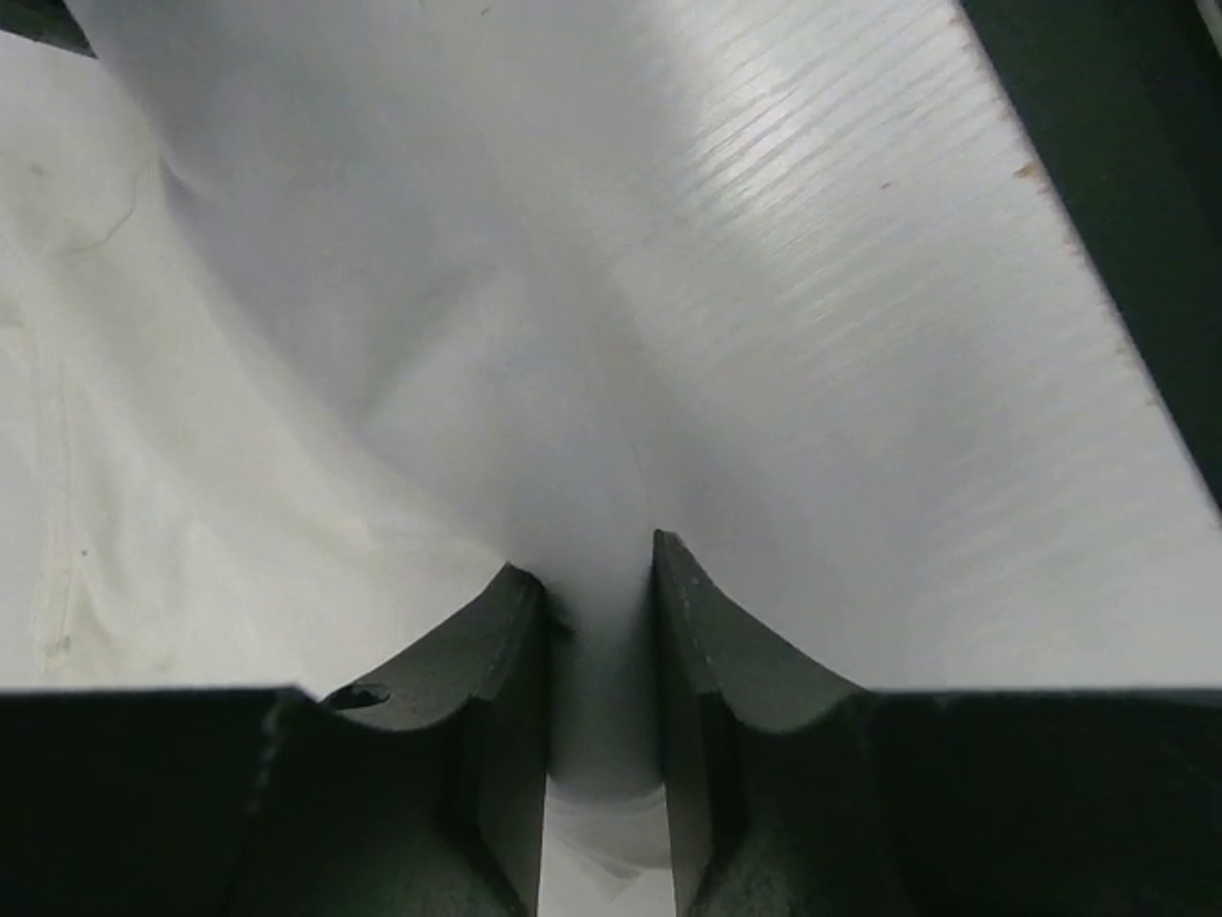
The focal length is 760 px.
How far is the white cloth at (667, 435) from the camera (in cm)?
17.2
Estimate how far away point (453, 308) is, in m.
0.156
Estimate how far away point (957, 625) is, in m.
0.154
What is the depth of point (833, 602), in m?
0.160
